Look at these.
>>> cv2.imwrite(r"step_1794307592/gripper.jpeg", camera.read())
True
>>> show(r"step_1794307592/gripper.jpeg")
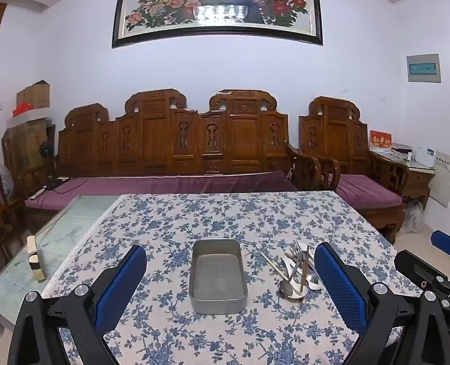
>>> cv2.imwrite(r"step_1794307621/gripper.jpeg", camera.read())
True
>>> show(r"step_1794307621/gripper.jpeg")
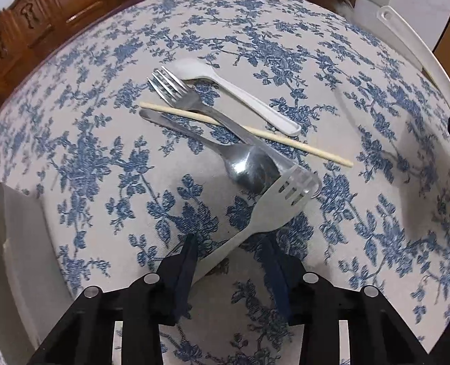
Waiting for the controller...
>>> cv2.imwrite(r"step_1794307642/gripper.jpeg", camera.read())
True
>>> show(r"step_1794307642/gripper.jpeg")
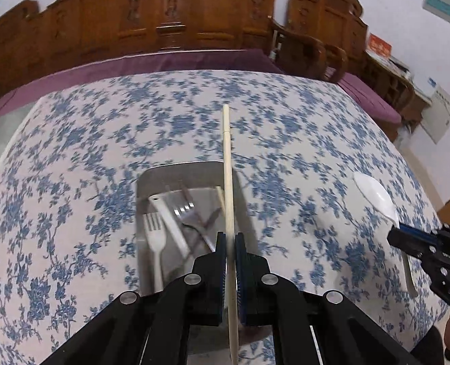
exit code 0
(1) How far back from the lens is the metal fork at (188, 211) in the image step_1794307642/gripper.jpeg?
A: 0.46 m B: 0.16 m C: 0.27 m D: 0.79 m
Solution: C
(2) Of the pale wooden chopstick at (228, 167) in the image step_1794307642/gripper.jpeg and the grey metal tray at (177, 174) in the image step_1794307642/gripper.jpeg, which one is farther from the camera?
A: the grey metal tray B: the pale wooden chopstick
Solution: A
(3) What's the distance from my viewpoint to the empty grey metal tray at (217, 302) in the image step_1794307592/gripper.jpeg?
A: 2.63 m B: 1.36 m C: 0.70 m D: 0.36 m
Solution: D
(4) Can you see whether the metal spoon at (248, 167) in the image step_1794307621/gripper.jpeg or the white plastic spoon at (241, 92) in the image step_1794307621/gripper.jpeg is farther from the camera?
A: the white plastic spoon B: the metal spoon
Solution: A
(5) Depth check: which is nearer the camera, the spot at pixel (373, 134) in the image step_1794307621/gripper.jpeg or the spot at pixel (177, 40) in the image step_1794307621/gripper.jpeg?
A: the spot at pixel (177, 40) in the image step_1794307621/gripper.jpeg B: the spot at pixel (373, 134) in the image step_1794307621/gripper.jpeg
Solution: B
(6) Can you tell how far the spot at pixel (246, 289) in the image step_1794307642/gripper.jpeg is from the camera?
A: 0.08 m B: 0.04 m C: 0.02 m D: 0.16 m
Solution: A
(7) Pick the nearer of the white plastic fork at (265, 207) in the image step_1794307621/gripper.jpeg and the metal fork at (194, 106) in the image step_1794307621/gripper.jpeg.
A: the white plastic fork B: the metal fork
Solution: A
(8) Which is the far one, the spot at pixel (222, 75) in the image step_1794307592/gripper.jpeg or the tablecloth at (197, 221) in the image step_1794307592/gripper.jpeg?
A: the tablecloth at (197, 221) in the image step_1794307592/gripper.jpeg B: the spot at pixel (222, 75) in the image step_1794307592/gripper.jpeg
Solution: B
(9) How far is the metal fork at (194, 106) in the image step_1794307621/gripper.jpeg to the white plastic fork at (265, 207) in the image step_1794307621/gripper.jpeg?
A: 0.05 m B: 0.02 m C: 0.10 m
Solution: C
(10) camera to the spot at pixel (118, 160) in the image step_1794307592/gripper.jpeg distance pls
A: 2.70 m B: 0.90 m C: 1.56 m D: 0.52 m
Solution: C
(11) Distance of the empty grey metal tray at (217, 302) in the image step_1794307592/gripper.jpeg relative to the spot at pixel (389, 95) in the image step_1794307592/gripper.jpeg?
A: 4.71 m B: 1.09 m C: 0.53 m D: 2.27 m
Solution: D
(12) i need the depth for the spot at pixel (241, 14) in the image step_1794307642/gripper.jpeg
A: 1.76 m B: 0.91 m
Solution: B
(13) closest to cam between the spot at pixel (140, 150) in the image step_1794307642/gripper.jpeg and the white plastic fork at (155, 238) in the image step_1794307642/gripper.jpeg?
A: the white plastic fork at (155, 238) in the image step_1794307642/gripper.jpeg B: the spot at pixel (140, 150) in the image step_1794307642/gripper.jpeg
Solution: A
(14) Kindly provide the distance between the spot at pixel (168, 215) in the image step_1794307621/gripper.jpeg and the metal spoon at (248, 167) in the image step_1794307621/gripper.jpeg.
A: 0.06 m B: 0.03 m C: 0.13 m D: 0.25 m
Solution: A
